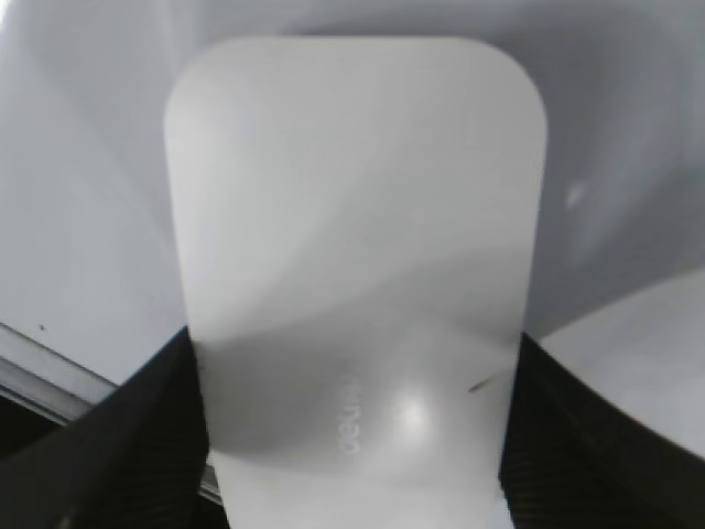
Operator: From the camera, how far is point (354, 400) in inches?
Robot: 4.2
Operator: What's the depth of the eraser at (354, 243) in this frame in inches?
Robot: 3.7
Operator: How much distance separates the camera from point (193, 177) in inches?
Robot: 3.6
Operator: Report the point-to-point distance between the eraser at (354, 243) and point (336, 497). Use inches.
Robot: 2.3
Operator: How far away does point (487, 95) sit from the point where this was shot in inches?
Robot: 3.2
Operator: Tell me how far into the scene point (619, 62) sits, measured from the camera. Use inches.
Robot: 4.0
